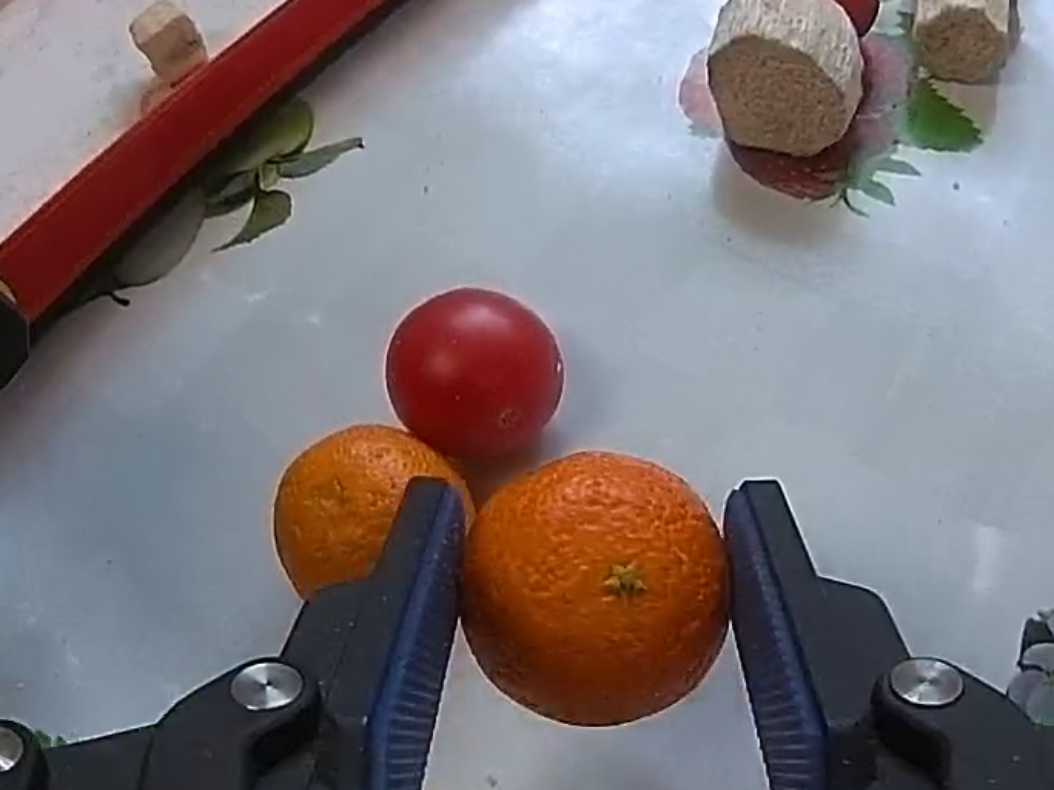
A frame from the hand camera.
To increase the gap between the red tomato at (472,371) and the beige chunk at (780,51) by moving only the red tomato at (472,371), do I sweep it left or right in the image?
Left
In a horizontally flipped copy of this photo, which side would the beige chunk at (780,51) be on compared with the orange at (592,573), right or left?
Left
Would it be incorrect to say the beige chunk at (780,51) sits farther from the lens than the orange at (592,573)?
No
